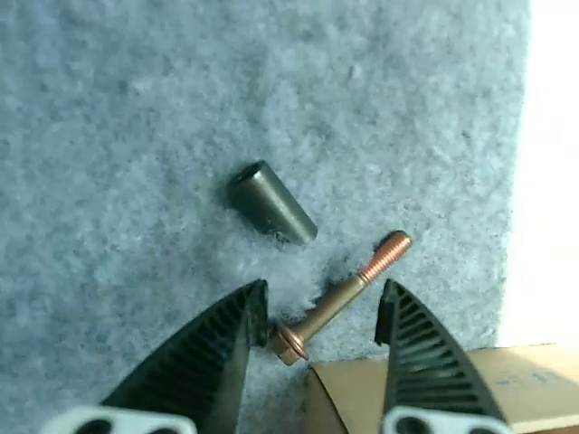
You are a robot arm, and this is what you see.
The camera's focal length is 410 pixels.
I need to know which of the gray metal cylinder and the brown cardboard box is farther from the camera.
It would be the brown cardboard box.
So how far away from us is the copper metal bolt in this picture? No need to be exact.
Roughly 16 cm from the viewpoint.
